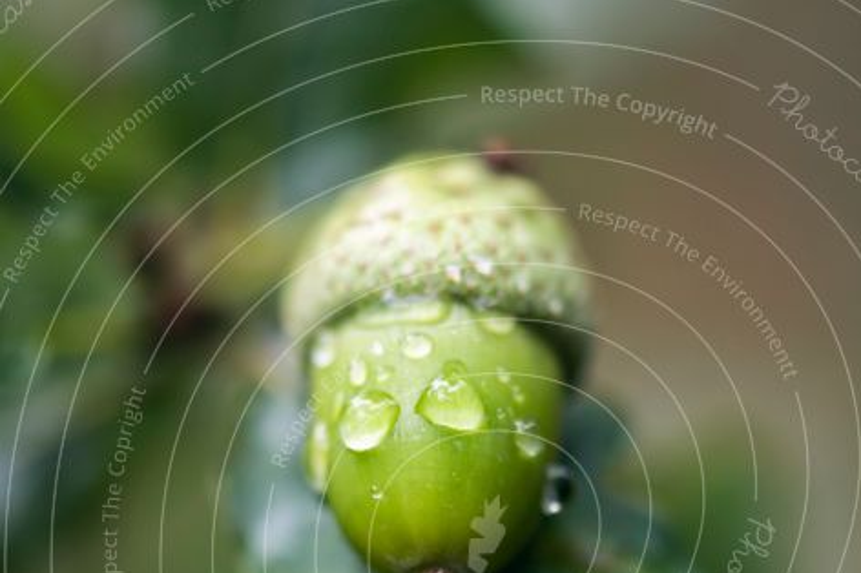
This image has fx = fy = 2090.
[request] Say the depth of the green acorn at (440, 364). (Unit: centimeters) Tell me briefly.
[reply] The camera sees the green acorn at (440, 364) at a depth of 10 centimeters.
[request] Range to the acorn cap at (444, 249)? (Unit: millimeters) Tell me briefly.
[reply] The depth of the acorn cap at (444, 249) is 107 millimeters.
